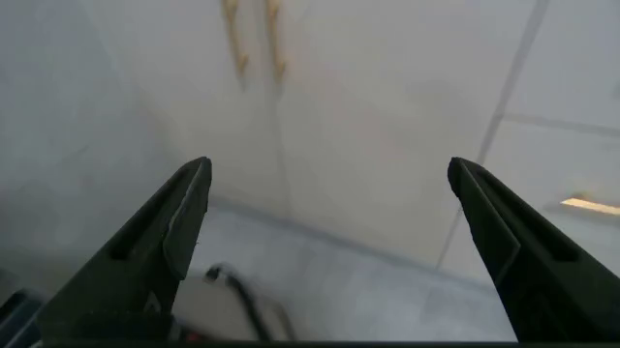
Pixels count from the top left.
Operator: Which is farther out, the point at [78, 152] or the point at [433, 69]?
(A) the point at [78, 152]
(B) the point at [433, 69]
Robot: A
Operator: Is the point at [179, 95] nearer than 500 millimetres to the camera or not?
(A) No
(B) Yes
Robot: A
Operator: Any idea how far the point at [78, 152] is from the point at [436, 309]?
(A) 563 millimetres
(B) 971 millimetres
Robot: B
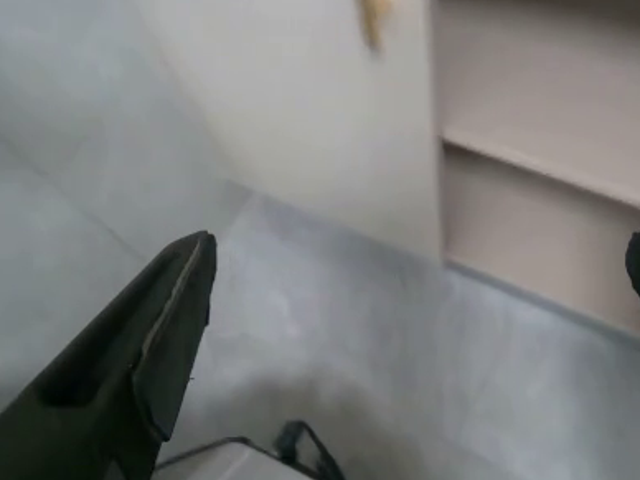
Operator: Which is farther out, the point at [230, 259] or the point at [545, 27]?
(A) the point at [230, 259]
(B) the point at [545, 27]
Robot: A
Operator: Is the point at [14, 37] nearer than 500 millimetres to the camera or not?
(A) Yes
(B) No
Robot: B
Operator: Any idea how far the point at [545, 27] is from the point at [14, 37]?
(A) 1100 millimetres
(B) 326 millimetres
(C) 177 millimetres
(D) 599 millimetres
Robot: D
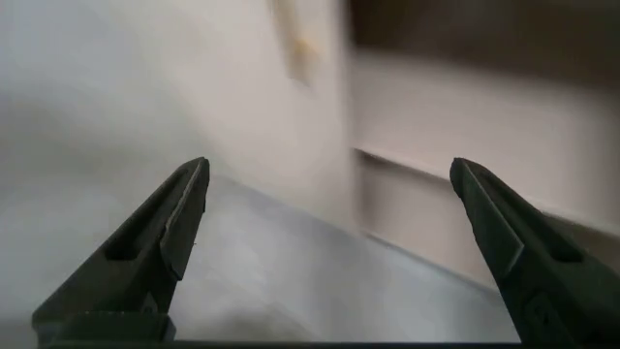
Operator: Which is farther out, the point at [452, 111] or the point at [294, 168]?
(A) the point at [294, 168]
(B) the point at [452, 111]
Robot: A
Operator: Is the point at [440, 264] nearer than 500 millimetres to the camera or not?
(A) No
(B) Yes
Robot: A
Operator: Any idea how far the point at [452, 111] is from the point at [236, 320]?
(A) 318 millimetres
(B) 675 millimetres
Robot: B
